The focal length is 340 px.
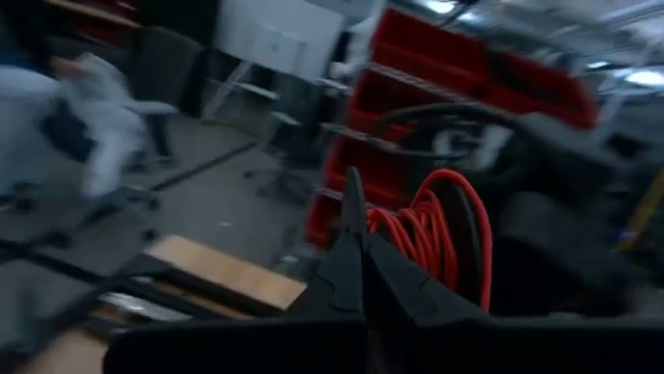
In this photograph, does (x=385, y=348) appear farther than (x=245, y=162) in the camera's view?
No

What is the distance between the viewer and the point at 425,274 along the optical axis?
7.5cm

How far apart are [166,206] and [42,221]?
655mm

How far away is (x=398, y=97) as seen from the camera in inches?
66.14

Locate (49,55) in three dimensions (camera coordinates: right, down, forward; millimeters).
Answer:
(-2248, -1058, 2620)

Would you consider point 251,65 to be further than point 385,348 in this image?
Yes

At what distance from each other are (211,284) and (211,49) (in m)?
4.550

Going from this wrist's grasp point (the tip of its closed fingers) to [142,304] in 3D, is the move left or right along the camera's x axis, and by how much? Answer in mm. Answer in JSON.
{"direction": "left", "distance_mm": 267}

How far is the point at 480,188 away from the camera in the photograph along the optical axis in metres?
0.222

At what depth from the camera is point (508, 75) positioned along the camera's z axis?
1564mm

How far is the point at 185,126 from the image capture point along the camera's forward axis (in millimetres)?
3984

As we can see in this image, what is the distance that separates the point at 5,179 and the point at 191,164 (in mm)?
1349

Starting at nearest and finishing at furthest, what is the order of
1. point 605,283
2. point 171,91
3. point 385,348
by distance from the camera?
point 385,348
point 605,283
point 171,91

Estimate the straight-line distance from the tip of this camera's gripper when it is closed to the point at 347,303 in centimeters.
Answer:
4.8

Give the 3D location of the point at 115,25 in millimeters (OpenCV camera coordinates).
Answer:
(-2061, -1549, 3130)

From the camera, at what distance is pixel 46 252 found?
1507 mm

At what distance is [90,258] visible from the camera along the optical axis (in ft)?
5.132

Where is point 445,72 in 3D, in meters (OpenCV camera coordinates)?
(0.520, -0.548, 1.559)

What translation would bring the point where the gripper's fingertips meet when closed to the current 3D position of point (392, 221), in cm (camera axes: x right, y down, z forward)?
(1.2, -0.7, 1.5)

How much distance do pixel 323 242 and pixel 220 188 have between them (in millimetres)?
1357

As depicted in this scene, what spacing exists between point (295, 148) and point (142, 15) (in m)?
2.647

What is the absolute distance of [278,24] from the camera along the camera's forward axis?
13.317 ft

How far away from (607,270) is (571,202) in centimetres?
6.3

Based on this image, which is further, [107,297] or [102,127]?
[102,127]

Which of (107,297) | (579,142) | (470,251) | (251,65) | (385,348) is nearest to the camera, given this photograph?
(385,348)

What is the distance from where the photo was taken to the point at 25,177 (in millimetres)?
1835

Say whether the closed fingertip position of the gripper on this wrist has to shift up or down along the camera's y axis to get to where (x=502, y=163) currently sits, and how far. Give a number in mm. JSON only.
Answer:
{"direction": "up", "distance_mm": 36}
